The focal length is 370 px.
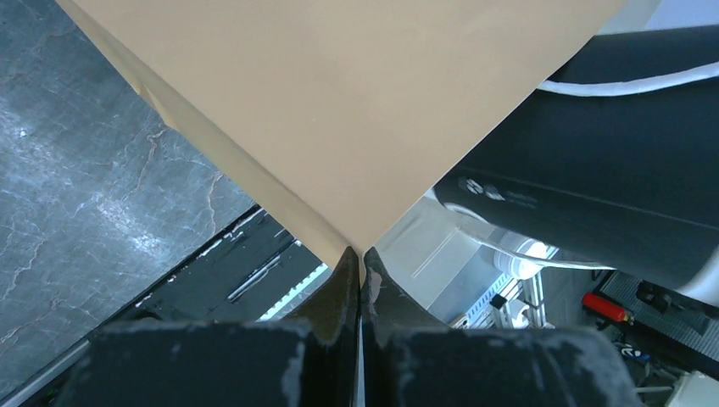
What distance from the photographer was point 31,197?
277mm

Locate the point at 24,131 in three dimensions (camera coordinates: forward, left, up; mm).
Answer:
(261, 246, 53)

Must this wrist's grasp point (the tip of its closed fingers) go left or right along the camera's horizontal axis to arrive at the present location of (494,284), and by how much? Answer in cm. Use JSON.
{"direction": "right", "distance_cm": 27.0}

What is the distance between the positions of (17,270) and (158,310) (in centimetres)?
11.5

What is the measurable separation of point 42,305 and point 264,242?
19.4 centimetres

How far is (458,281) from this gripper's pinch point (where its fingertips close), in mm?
566

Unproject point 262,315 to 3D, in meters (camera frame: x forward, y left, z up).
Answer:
(0.436, 0.123, -0.131)

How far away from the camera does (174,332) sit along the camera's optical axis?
3.3cm

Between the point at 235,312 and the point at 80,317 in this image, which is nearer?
the point at 80,317

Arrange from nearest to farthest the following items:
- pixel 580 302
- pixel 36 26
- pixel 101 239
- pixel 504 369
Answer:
pixel 504 369, pixel 36 26, pixel 101 239, pixel 580 302

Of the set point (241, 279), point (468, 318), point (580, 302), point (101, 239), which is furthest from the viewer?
point (580, 302)

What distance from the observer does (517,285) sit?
0.817m

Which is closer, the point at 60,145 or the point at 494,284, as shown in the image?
the point at 60,145

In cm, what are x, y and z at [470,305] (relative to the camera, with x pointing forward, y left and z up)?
(73.3, -21.2, -20.2)

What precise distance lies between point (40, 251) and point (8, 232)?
0.024 m

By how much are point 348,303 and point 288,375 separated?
5.7 cm

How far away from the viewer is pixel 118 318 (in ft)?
1.130

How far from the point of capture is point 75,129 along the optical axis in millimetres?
278

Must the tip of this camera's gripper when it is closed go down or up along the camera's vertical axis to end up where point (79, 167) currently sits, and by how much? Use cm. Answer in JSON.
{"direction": "up", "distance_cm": 4.8}

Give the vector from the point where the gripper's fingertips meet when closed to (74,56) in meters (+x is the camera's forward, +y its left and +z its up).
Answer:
(0.114, 0.210, 0.126)

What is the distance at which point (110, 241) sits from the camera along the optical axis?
1.044 ft

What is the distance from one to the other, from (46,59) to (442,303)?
2.025 feet

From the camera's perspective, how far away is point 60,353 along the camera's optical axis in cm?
32.5

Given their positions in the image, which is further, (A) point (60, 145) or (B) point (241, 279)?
(B) point (241, 279)

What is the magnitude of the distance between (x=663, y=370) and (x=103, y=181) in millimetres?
4023

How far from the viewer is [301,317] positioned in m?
0.078

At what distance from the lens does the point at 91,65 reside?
0.270m
